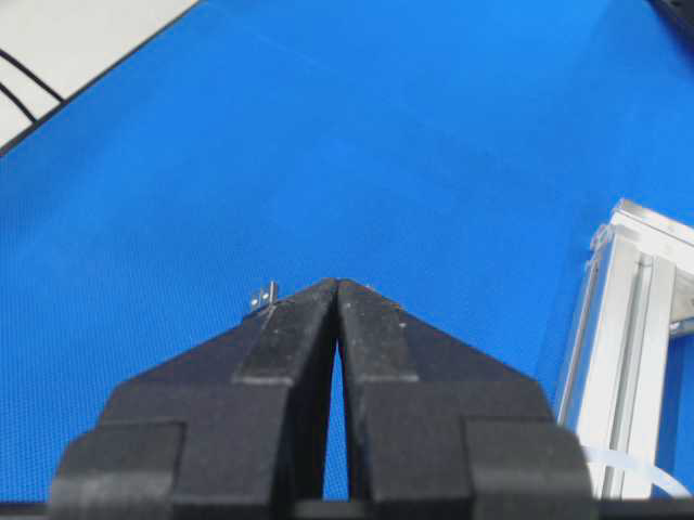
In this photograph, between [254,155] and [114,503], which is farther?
[254,155]

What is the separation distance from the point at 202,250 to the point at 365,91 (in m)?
0.15

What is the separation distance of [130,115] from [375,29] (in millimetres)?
167

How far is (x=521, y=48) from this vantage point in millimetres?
447

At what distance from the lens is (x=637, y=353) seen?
0.876 feet

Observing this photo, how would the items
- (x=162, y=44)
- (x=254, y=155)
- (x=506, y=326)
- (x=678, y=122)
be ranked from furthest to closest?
(x=678, y=122) → (x=162, y=44) → (x=254, y=155) → (x=506, y=326)

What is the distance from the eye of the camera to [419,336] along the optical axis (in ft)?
0.34

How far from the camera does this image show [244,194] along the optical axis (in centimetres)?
31.4

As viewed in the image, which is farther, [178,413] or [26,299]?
[26,299]

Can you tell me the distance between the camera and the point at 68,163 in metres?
0.30

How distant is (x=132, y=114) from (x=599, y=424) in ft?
0.80

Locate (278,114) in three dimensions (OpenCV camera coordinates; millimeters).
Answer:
(-32, -78, 354)

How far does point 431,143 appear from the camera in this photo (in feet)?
1.20

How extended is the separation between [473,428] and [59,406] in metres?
0.20

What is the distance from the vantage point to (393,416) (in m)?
0.08

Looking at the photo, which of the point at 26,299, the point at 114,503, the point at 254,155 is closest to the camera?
the point at 114,503

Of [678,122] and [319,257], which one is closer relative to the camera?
[319,257]

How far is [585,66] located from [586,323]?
9.01 inches

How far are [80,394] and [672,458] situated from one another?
22.1cm

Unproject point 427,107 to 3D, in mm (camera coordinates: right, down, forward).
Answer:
(46, -88, 384)

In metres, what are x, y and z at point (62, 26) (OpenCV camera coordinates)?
(-0.146, -0.127, 0.367)

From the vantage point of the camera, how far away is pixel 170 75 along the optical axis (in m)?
0.36

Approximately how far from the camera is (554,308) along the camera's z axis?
1.012 feet
